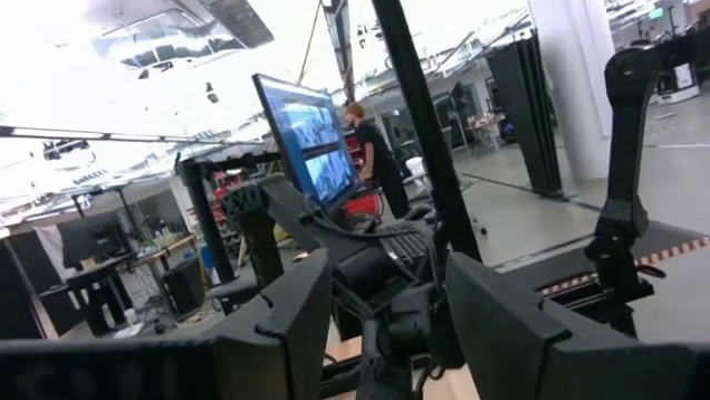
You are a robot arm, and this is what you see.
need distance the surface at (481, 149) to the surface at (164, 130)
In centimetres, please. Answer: 390
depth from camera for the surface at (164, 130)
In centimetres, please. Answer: 412
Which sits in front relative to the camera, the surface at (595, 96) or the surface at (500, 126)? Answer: surface at (595, 96)
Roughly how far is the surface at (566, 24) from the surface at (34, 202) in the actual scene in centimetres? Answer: 576
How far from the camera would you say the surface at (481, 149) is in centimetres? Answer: 477
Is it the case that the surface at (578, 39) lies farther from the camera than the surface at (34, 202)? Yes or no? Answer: no
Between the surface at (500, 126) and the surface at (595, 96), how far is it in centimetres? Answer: 138
